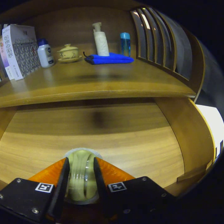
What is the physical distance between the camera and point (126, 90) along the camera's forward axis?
14.2cm

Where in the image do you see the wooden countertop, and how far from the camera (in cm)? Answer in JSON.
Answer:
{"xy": [77, 85], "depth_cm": 14.5}

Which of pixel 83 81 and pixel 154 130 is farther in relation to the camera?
pixel 154 130

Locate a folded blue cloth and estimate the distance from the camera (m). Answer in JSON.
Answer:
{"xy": [110, 58], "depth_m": 0.261}

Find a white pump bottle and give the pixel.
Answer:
[101, 40]

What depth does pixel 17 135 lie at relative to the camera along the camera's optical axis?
6.44 inches

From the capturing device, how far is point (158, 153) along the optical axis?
0.186 meters

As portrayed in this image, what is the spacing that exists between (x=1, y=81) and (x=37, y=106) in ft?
0.560

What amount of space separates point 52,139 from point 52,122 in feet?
0.186

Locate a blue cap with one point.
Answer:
(43, 42)

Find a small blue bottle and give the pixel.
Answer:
[125, 43]

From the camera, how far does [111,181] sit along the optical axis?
0.075 metres

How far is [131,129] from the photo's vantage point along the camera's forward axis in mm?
229

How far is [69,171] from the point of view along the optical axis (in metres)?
0.102

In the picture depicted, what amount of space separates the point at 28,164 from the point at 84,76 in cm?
23.3

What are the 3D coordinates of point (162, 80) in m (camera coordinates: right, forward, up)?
(0.117, 0.194, 0.076)

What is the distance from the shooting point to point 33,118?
0.212m

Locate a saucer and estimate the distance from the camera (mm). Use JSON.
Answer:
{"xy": [69, 60], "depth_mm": 272}

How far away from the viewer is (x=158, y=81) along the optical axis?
0.187 m

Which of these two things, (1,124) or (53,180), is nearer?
(53,180)

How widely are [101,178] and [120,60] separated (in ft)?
1.046

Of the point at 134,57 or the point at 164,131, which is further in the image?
the point at 134,57

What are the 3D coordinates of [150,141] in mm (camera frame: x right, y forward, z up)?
(91, 208, -72)
